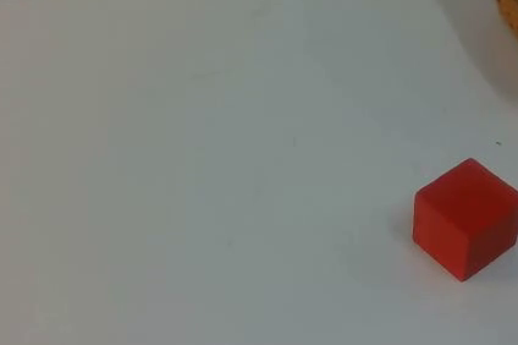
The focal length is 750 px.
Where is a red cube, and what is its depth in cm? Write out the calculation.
Location: (467, 212)
Edges: (433, 257), (499, 178)
Span in pixels = √((499 - 433)² + (257 - 178)²) = 103 px
Real span ≈ 6.6 cm
Depth = focal length · real span / span in pixels = 750 · 6.6 / 103 = 48.1 cm
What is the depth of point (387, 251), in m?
0.497
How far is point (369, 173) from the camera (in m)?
0.544
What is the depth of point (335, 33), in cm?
65.7
